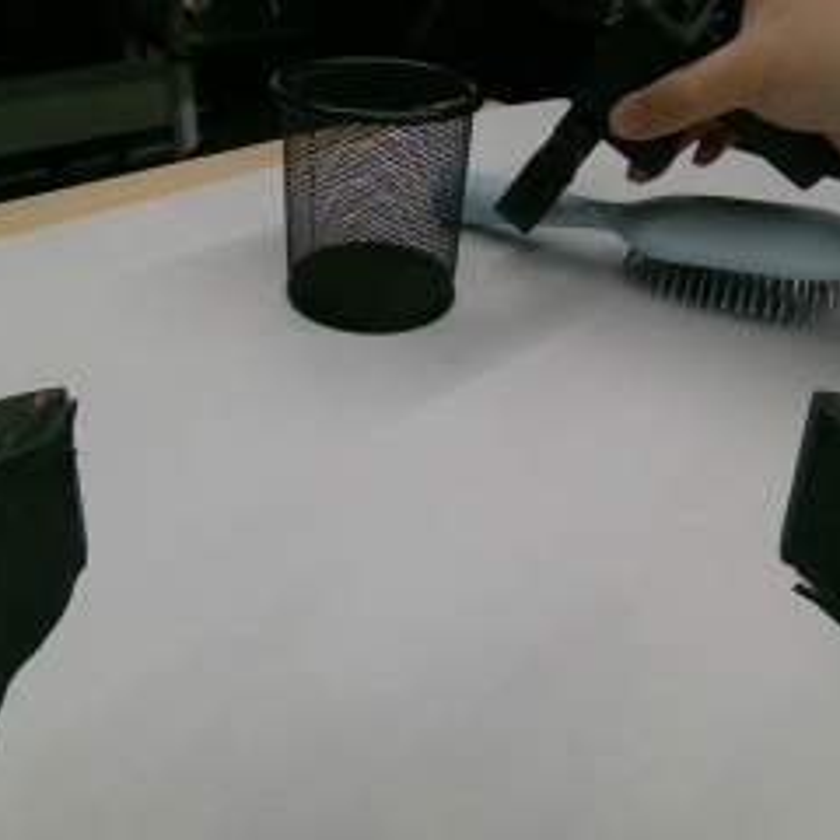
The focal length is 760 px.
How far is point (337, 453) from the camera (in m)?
0.28
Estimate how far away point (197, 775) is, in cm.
18.5
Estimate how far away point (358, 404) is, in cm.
30.8
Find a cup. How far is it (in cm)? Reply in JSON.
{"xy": [376, 113], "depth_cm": 28.5}
